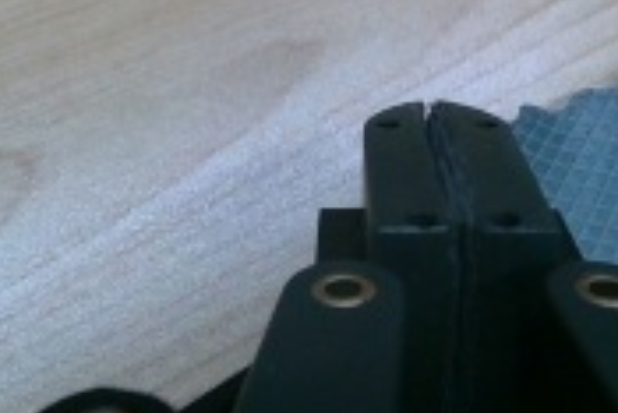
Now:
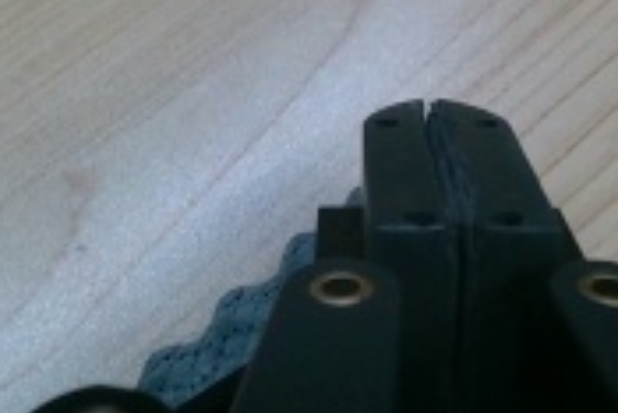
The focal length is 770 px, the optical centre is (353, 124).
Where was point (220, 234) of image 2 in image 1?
out of view
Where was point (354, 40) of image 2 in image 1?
out of view
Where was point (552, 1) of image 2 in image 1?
out of view
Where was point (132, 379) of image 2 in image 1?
out of view
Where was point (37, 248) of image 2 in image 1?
out of view
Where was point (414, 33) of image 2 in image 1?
out of view
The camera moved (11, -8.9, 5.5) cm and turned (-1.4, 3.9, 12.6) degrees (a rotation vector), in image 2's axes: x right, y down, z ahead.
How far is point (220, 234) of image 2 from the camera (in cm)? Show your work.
In image 1: out of view, so can't triangulate
Depth ≈ 12.4 cm
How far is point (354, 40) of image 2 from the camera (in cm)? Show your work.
In image 1: out of view, so can't triangulate
Depth ≈ 14.4 cm
